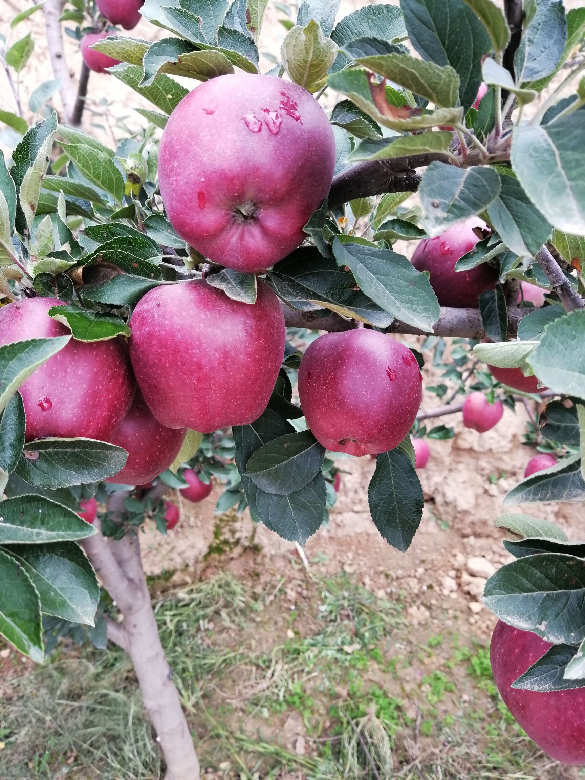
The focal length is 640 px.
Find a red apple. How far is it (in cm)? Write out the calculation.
Pixel: (245, 168)
Opposite edges: (225, 265), (266, 76)
Size in pixels = √((266 − 225)² + (265 − 76)²) = 193 px
Actual size ≈ 8.9 cm
Distance = focal length × actual size / size in pixels = 640 × 8.9 / 193 = 29.5 cm
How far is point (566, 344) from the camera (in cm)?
25.9
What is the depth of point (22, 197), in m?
0.345
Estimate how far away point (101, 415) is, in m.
0.339
